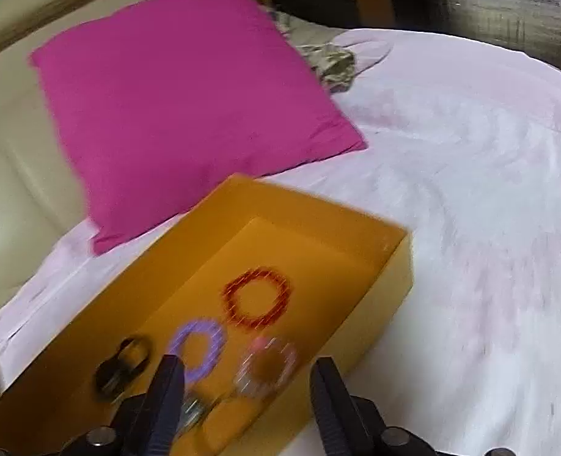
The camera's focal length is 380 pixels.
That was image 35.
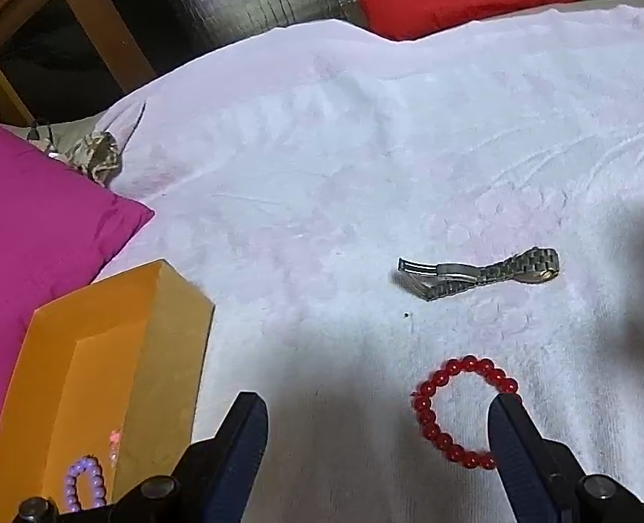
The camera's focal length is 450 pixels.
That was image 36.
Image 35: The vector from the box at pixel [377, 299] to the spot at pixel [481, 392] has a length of 10 centimetres.
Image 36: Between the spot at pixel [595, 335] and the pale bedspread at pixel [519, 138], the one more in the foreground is the spot at pixel [595, 335].
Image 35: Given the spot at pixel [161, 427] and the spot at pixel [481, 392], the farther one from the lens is the spot at pixel [481, 392].
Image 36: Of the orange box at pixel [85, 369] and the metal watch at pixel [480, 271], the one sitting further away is the orange box.
